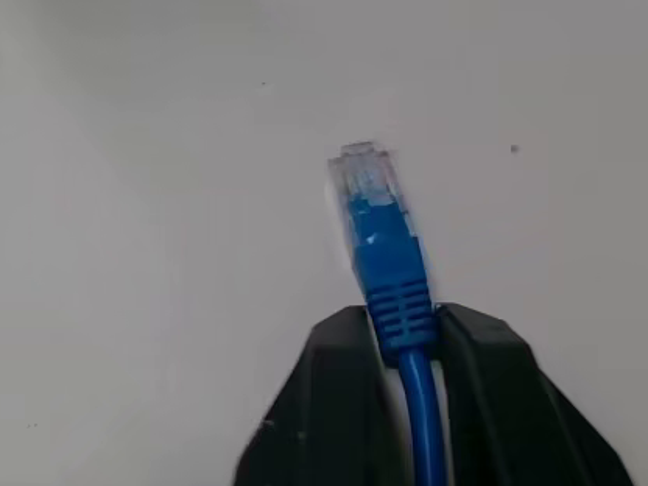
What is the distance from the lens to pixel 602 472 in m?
0.063

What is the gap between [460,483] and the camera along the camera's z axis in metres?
0.076

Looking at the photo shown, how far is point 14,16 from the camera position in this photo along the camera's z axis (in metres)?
0.146

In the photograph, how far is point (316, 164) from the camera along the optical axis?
0.407ft

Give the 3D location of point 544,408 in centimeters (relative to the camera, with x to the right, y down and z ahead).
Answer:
(2.5, 1.9, 6.8)

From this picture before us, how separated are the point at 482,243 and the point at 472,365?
4.5cm

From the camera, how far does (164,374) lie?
0.101 metres

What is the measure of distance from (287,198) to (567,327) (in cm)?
5.7

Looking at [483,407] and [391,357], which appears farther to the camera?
[391,357]

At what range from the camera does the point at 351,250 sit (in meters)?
0.111

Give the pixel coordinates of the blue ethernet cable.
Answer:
(387, 256)

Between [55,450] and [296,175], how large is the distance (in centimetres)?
6.5

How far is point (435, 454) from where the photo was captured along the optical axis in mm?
85

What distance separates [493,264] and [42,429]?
0.082m

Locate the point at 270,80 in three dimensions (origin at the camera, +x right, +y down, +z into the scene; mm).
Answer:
(-12, -35, 135)

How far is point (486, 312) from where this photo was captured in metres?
0.108
